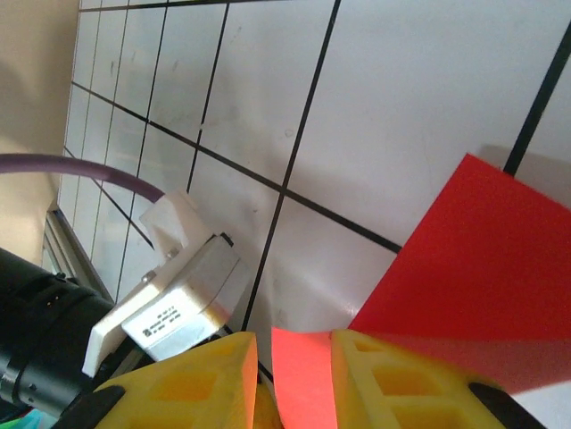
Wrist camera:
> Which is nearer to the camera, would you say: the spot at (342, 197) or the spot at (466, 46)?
spot at (466, 46)
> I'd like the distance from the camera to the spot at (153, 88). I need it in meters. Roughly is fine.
0.32
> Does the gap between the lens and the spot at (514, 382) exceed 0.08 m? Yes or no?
yes
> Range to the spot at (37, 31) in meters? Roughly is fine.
0.53
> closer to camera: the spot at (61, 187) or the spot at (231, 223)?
spot at (231, 223)
